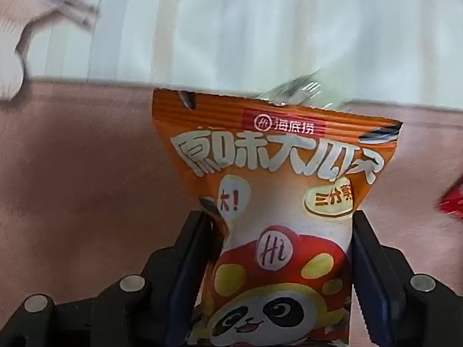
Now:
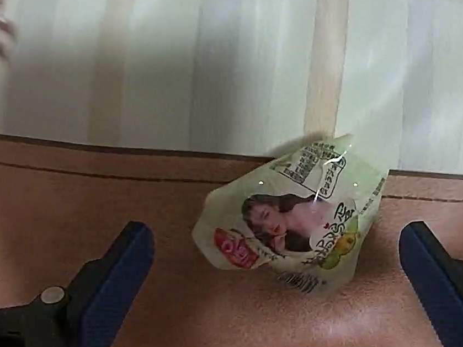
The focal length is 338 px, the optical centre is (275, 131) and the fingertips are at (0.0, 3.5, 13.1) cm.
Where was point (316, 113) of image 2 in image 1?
[298, 71]
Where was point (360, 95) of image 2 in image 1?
[326, 57]
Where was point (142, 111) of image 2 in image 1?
[186, 67]
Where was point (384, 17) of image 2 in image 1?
[342, 3]
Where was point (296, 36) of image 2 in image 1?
[283, 19]
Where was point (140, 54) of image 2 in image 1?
[185, 31]
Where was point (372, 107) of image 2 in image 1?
[334, 67]
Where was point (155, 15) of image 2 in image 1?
[194, 5]
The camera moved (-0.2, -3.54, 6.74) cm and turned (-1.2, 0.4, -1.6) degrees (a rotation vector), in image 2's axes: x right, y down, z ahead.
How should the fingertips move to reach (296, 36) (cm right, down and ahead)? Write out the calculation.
Same point in image 1: (283, 19)
Lens distortion: too large to triangulate
Estimated depth: about 11.8 cm
Right of the camera = (x - centre x) * depth / focal length = (296 - 275) * 11.8 / 338 = 0.7 cm
Down from the camera = (y - centre y) * depth / focal length = (36 - 131) * 11.8 / 338 = -3.3 cm
Offset = (right, down, depth) - fingertips = (0.7, -3.3, 11.8) - (0.0, 3.5, 13.1) = (0.7, -6.8, -1.3) cm
Is that point where the fingertips would close? no
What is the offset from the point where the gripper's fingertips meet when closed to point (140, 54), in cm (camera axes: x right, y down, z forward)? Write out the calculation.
Same point in image 1: (185, 31)
Lens distortion: significant, but it mostly cancels in the depth
Corrected for the turn = (185, 31) rotated by (1.2, -0.4, 1.6) degrees = (185, 21)
Parallax in x = 185 - 140 = 45 px
Pixels from centre = 185 - 275 = -90 px
Depth = (focal length * move right - pixels from centre * move ahead) / parallax = (338 * (-0.2) - (-90) * 6.74) / 45 = (-67.6 - (-606.6)) / 45 = 539 / 45 = 12.0 cm
Right of the camera: about -5.2 cm
Down from the camera: about -2.9 cm
Offset = (right, down, depth) - fingertips = (-5.2, -2.9, 12.0) - (0.0, 3.5, 13.1) = (-5.2, -6.4, -1.1) cm
Is that point where the fingertips would close? no
